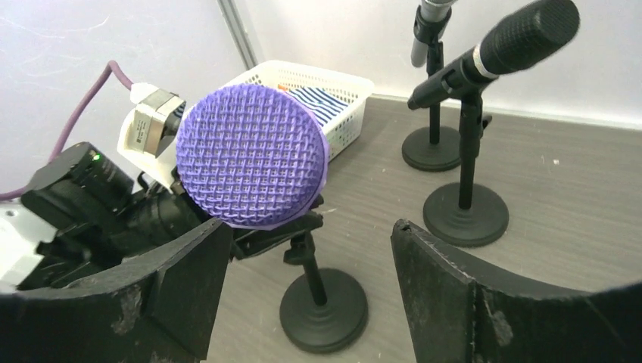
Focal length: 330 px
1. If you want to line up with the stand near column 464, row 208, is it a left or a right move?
right
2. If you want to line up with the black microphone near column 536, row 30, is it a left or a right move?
right
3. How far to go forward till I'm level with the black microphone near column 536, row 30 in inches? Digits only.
5.7
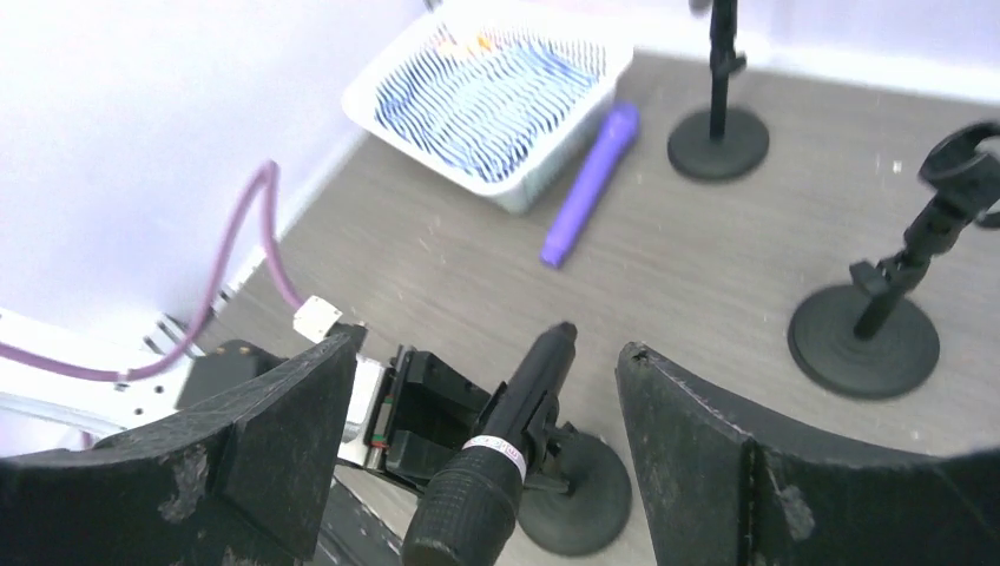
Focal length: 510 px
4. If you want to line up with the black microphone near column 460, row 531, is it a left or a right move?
left
